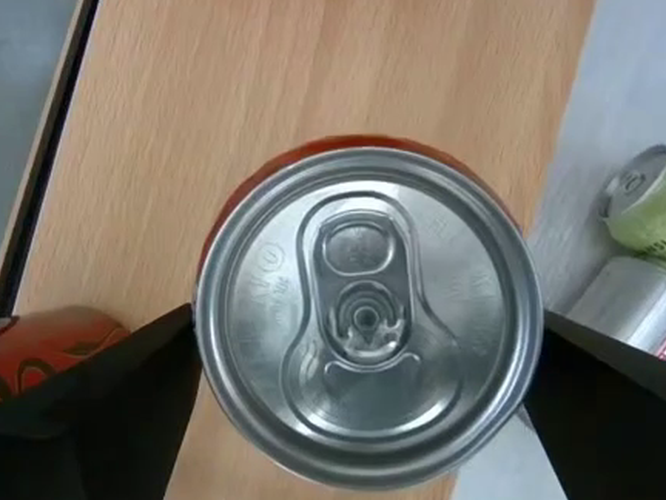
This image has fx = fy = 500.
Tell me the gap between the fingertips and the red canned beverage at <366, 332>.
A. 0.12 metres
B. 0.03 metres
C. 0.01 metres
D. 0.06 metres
B
